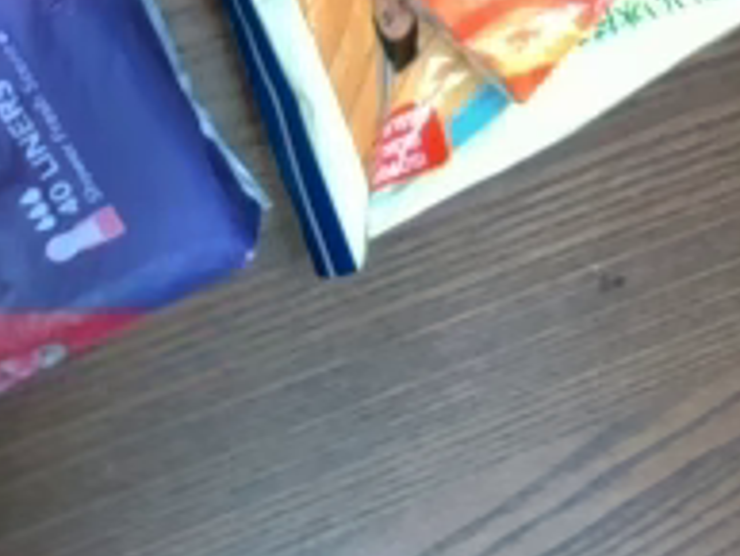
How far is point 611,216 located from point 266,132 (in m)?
0.098

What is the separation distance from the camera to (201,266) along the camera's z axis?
273mm

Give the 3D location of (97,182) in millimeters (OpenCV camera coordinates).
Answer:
(-55, -19, 263)

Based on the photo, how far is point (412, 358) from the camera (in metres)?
0.344

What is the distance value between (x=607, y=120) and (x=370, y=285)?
3.09 inches

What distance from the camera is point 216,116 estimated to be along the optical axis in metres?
0.322

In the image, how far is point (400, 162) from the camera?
314mm

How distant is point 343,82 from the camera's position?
0.970ft

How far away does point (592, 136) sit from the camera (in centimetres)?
34.0

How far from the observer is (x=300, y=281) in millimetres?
334

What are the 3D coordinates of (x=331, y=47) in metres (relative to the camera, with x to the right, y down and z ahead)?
(-0.008, -0.052, 0.292)

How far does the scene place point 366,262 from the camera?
13.22 inches

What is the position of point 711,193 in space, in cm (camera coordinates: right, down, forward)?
(9.7, -2.4, 34.9)

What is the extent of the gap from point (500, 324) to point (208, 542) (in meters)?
0.100

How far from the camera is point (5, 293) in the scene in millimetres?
264
